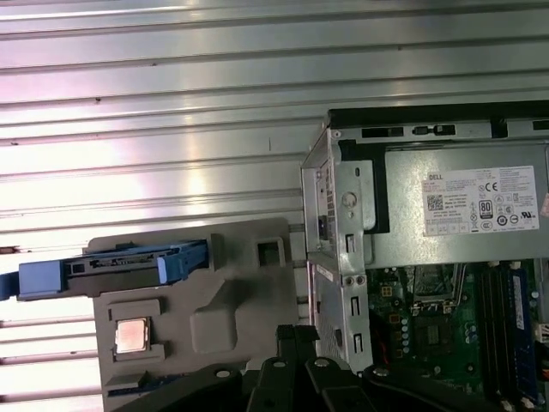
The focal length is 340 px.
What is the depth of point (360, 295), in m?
0.21
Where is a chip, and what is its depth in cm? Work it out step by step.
Position in the image: (132, 330)
Edges: (115, 337), (148, 334)
Apparent span = √((148 − 115)² + (337 − 334)²) = 33 px
Actual span ≈ 3.4 cm
Distance from the camera = focal length × actual span ÷ apparent span = 340 × 3.4 ÷ 33 = 35.0 cm
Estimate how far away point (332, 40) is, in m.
0.39
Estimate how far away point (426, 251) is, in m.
0.22
